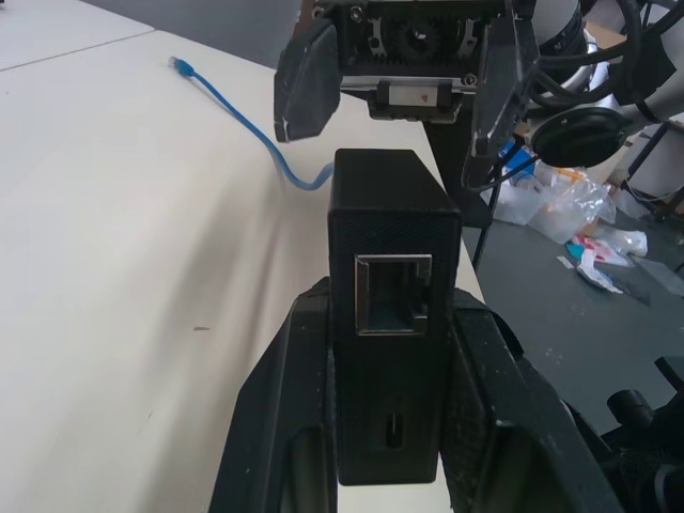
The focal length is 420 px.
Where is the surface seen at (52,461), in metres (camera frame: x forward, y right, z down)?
(0.131, -0.091, 0.064)

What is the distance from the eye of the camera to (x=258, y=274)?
0.234 m

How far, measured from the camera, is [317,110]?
0.443 ft

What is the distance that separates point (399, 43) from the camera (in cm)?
14.9

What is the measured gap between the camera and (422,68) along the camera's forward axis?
155mm

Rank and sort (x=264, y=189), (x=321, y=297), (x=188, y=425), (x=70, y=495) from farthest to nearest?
(x=264, y=189), (x=188, y=425), (x=70, y=495), (x=321, y=297)

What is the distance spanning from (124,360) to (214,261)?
3.02 inches

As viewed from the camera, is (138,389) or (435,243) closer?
(435,243)

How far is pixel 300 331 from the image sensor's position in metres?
0.073

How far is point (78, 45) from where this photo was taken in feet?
1.382

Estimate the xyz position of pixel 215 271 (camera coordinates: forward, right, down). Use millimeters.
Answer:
(224, -67, 7)

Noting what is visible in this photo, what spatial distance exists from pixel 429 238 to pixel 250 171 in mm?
280

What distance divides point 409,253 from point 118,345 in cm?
14.8

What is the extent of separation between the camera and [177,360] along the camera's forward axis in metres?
0.174

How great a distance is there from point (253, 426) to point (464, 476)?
35mm

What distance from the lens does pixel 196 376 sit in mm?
171

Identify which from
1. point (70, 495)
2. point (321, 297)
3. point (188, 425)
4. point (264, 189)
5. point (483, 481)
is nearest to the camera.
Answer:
point (483, 481)

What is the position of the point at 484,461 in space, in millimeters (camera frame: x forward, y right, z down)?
(60, 21, 29)

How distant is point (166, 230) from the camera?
9.36 inches

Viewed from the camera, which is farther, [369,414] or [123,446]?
[123,446]

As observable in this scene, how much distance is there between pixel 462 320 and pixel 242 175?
0.887ft

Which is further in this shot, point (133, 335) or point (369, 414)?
point (133, 335)
